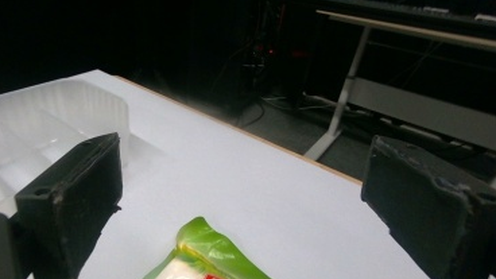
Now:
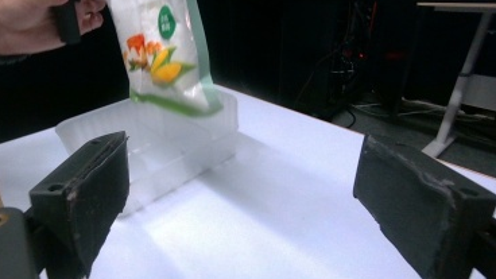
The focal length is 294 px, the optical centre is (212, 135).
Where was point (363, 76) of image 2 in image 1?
[271, 71]
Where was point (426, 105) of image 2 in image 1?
[322, 101]
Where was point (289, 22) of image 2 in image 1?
[203, 12]
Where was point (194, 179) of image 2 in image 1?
hidden
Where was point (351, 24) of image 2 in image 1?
[262, 21]
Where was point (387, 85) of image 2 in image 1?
[291, 81]
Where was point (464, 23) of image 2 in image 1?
[352, 31]
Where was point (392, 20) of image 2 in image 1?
[298, 21]
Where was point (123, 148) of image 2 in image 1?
on the gripper
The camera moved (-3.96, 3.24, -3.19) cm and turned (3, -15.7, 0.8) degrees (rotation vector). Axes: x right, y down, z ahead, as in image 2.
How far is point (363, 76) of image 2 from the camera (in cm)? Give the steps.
In image 1: (271, 71)
Lens distortion: small
Corrected for the turn = (271, 71) rotated by (-3, 15.7, -0.8) degrees = (360, 80)
Parallax in y = 80 - 76 = 4 px, too small to triangulate
Depth by eye ≈ 198.4 cm
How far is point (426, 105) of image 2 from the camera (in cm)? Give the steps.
In image 1: (322, 101)
Lens distortion: small
Corrected for the turn = (322, 101) rotated by (-3, 15.7, -0.8) degrees = (426, 110)
Parallax in y = 110 - 105 = 5 px, too small to triangulate
Depth by eye ≈ 187.6 cm
